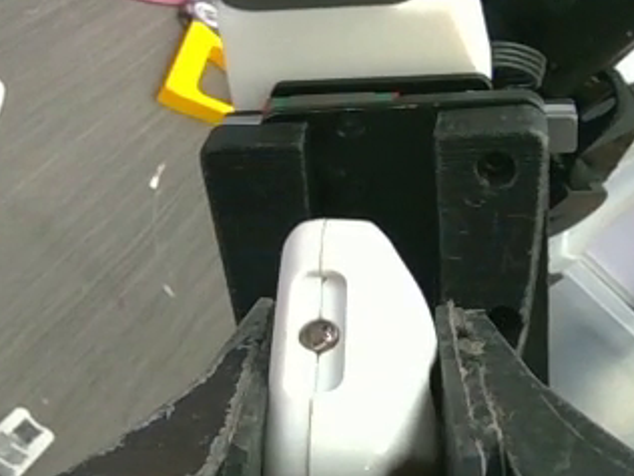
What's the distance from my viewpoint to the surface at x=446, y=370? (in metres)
It's about 0.110 metres away.
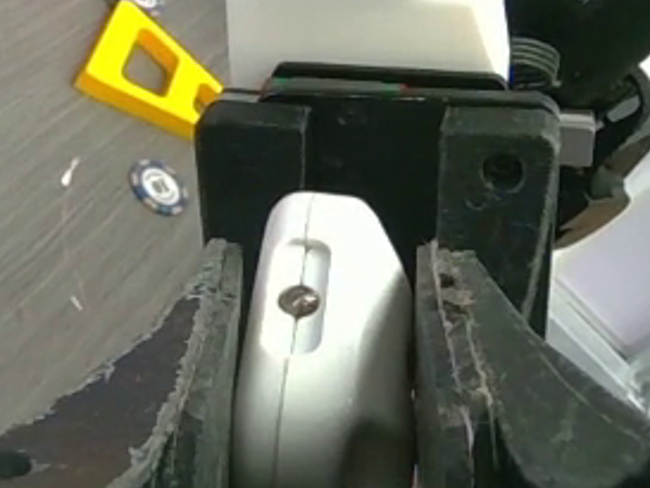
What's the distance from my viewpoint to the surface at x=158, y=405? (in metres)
It's about 0.091 metres away.
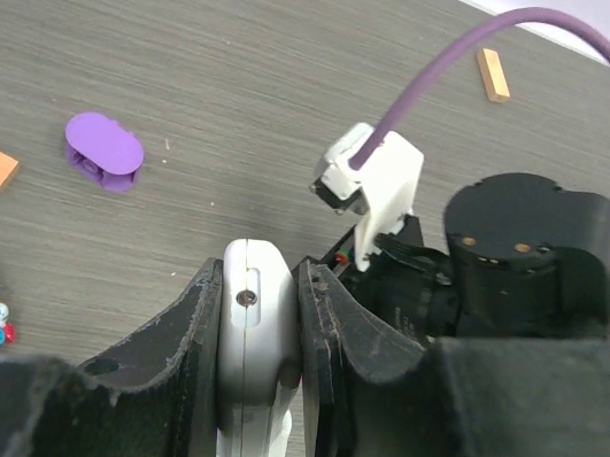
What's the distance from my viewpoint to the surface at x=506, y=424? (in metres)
It's about 0.033 metres away.
